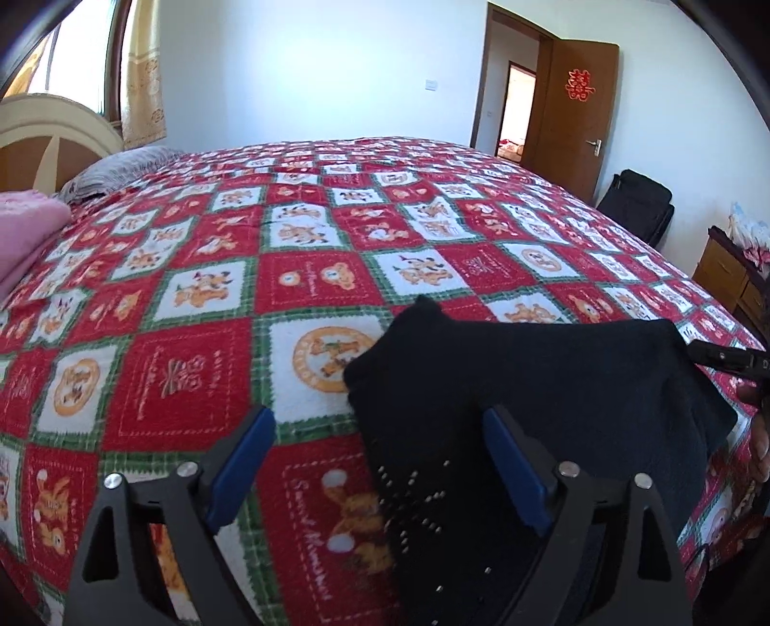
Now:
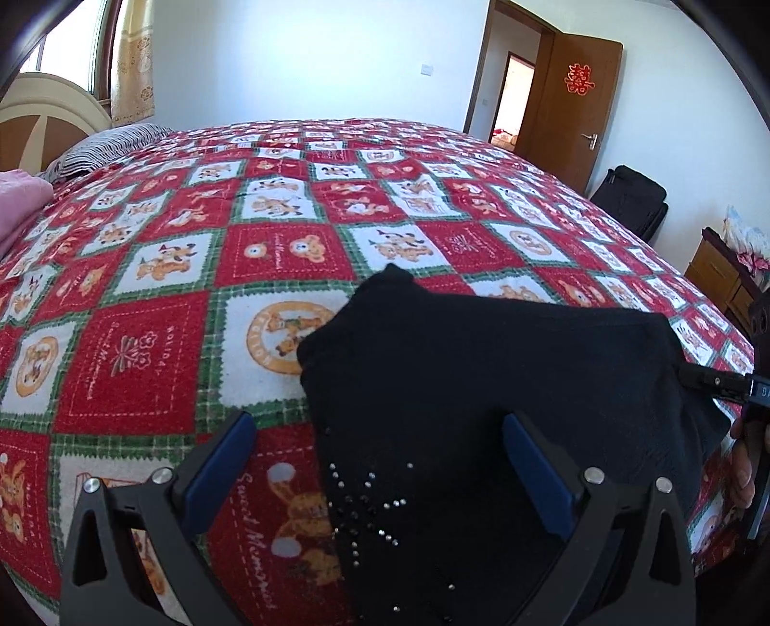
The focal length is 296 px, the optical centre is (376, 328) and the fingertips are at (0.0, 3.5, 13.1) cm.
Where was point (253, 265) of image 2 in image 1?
[290, 292]
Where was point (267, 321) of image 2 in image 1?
[310, 346]
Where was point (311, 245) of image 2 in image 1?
[340, 272]
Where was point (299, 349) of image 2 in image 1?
[346, 372]
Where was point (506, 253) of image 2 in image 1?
[519, 272]
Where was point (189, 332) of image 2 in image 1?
[236, 356]
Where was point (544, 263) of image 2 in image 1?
[554, 280]
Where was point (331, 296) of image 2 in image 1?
[365, 321]
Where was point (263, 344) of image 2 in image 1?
[309, 366]
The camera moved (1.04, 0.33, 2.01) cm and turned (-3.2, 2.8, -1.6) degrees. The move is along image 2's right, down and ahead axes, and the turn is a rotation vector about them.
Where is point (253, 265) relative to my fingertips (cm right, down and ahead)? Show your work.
Same point in image 1: (290, 292)
Lens distortion: too large to triangulate
Estimated depth ≈ 18.9 cm
Right of the camera ≈ -8.5 cm
Down from the camera ≈ -4.4 cm
Offset = (right, down, depth) - fingertips = (-8.5, -4.4, 18.9) - (0.0, 3.5, 13.1) = (-8.5, -7.9, 5.8) cm
Is that point where the fingertips would close? no
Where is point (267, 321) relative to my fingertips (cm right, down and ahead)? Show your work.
Same point in image 1: (310, 346)
Lens distortion: too large to triangulate
Estimated depth ≈ 15.3 cm
Right of the camera ≈ -5.9 cm
Down from the camera ≈ -0.4 cm
Offset = (right, down, depth) - fingertips = (-5.9, -0.4, 15.3) - (0.0, 3.5, 13.1) = (-5.9, -3.9, 2.2) cm
Is that point where the fingertips would close? no
